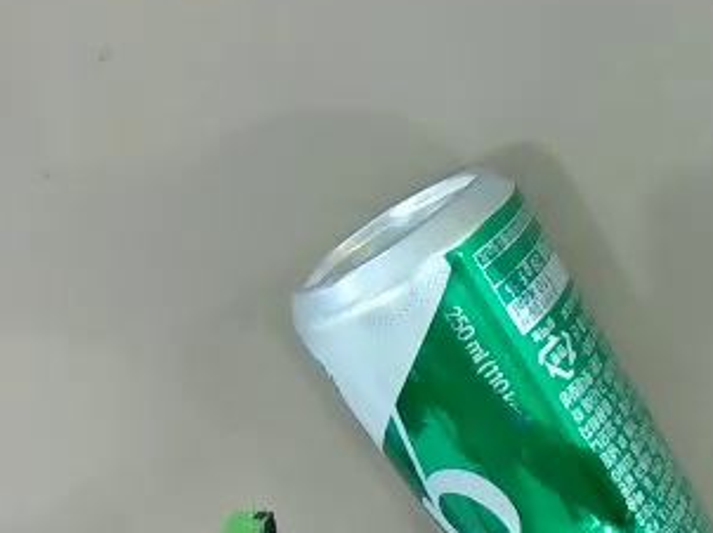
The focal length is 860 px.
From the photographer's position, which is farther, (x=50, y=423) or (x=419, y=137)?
(x=50, y=423)

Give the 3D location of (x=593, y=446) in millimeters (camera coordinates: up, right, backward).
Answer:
(-35, 45, -157)

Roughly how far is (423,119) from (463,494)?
0.275 feet

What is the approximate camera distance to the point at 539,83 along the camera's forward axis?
182mm

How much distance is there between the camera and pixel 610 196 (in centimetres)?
18.6

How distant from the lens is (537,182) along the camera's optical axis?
189 millimetres

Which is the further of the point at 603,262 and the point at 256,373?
the point at 256,373

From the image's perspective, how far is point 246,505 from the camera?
0.242m

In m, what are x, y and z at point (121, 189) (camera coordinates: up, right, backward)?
(0.020, -0.062, -0.218)

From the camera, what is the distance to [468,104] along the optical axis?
18.7 cm

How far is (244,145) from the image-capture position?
8.07 inches

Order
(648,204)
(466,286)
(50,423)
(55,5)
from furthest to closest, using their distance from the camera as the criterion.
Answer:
(50,423) > (55,5) > (648,204) > (466,286)

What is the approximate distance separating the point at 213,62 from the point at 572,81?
8.5cm

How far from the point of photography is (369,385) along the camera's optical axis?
0.162 m

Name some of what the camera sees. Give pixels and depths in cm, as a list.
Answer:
- green can (530,456): 15.5 cm

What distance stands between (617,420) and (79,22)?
6.33 inches

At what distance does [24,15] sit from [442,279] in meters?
0.138

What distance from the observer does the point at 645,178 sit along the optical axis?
182 mm
